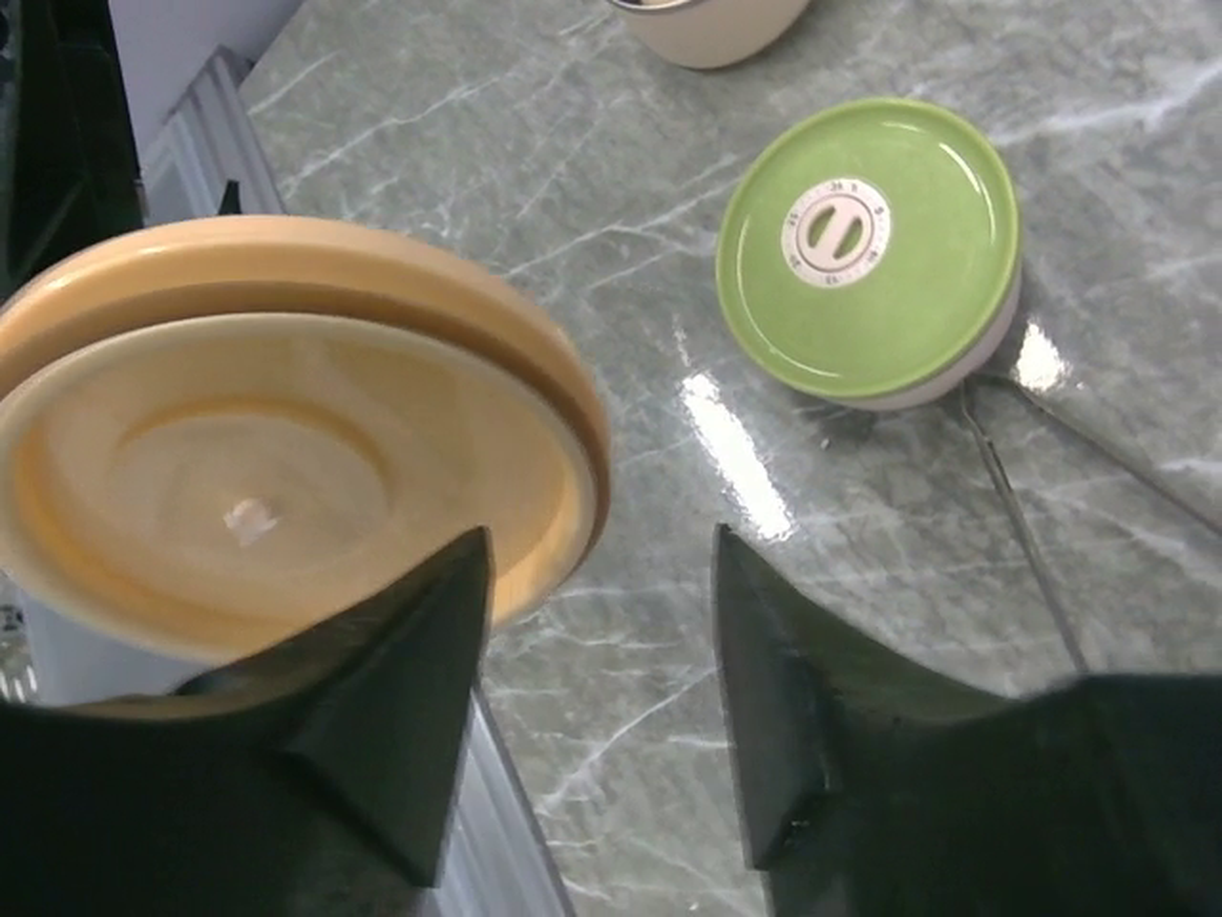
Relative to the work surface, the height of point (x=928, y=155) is 7.2 cm.
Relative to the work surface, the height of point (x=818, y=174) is 7.0 cm.
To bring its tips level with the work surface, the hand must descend 23.4 cm.
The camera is 36.2 cm above the work surface.
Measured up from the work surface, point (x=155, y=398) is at 29.4 cm.
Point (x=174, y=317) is 30.3 cm above the work surface.
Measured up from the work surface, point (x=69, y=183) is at 28.0 cm.
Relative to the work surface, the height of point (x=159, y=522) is 28.0 cm.
